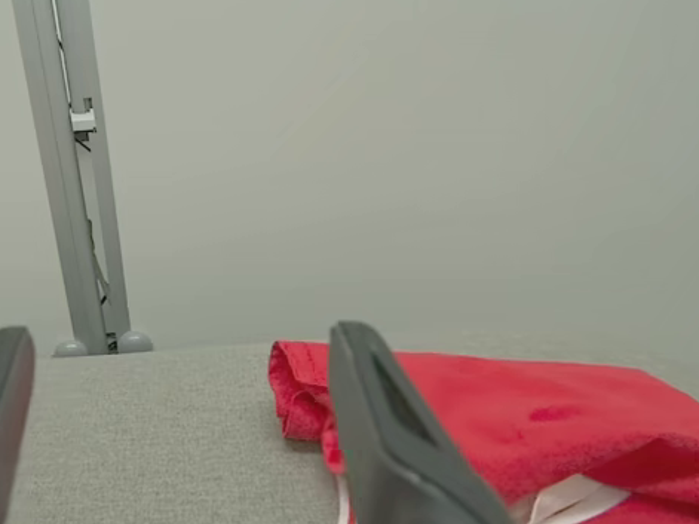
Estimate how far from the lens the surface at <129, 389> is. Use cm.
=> Around 44.6 cm
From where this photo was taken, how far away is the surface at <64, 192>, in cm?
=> Around 71.2 cm
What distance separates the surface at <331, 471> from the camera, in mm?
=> Around 361 mm
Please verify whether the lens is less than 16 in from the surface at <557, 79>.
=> Nope
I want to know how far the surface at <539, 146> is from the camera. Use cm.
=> Around 78.6 cm
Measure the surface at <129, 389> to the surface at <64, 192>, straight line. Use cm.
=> Around 34.2 cm
